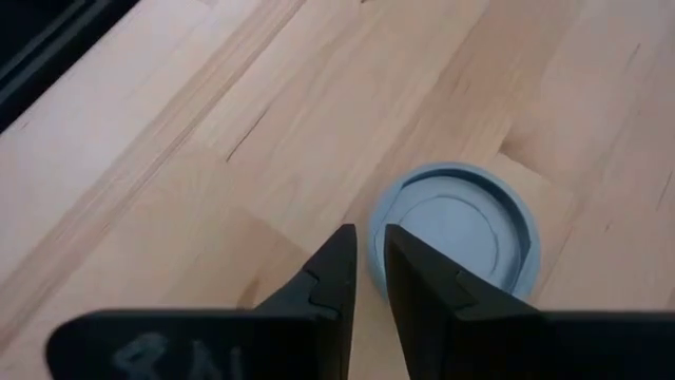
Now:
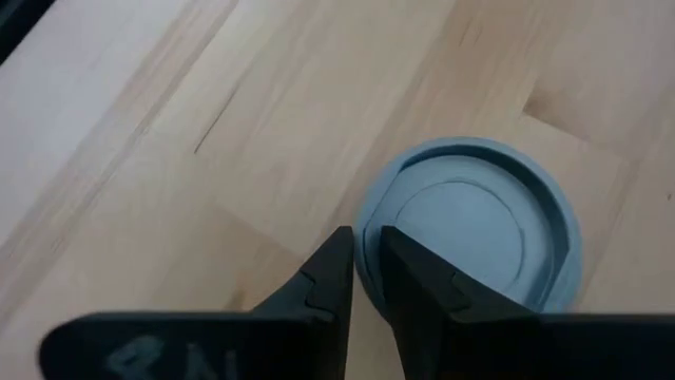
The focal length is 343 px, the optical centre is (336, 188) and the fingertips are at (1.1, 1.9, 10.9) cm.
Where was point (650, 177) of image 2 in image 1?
[594, 210]
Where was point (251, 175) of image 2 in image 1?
[272, 183]
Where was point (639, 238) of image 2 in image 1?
[584, 256]
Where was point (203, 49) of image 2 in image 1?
[239, 76]
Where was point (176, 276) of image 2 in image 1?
[201, 265]
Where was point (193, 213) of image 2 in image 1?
[220, 212]
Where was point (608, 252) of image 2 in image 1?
[559, 266]
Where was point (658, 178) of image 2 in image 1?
[600, 212]
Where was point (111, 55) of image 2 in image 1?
[159, 76]
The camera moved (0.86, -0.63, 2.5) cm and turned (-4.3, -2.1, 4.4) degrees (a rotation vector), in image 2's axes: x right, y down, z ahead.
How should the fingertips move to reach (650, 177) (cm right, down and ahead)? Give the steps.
In image 1: (594, 210)
Lens distortion: small
Without the rotation = (594, 210) rotated by (4.3, 2.1, -4.4) degrees = (614, 164)
Parallax in x = 614 − 650 = -36 px
Pixels from centre = 614 − 336 = 278 px
Depth = (focal length × move right − pixels from centre × move ahead) / parallax = (343 × 0.86 − 278 × 2.5) / (-36) = (294.98 − 695) / (-36) = -400.02 / (-36) = 11.1 cm
Right of the camera = (x − centre x) × depth / focal length = (650 − 336) × 11.1 / 343 = 10.2 cm
Down from the camera = (y − centre y) × depth / focal length = (177 − 188) × 11.1 / 343 = -0.4 cm
From the fingertips = (right, down, depth) − fingertips = (10.2, -0.4, 11.1) − (1.1, 1.9, 10.9) = (9.1, -2.3, 0.2) cm
If I closed now, would that point be between the fingertips? no
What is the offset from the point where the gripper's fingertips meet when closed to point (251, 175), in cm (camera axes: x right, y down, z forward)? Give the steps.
In image 1: (272, 183)
Lens distortion: small
Without the rotation = (272, 183) rotated by (4.3, 2.1, -4.4) degrees = (284, 162)
Parallax in x = 284 − 251 = 33 px
Pixels from centre = 284 − 336 = -52 px
Depth = (focal length × move right − pixels from centre × move ahead) / parallax = (343 × 0.86 − (-52) × 2.5) / 33 = (294.98 − (-130)) / 33 = 424.98 / 33 = 12.9 cm
Right of the camera = (x − centre x) × depth / focal length = (251 − 336) × 12.9 / 343 = -3.2 cm
Down from the camera = (y − centre y) × depth / focal length = (175 − 188) × 12.9 / 343 = -0.5 cm
From the fingertips = (right, down, depth) − fingertips = (-3.2, -0.5, 12.9) − (1.1, 1.9, 10.9) = (-4.3, -2.4, 2.0) cm
If I closed now, would that point be between the fingertips? no
